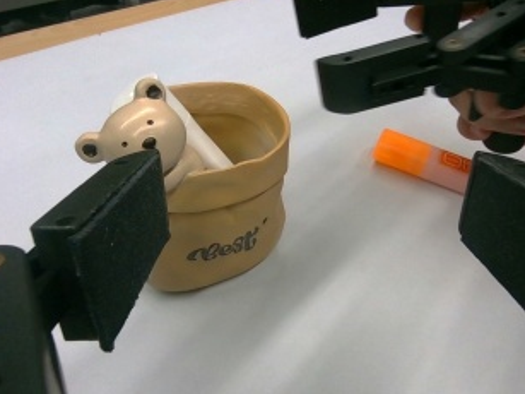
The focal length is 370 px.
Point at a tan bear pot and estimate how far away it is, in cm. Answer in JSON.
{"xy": [224, 206], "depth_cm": 15.2}
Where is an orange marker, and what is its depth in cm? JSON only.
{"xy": [404, 153], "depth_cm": 25.7}
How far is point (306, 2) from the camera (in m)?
0.179
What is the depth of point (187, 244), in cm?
15.9
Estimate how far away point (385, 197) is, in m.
0.248
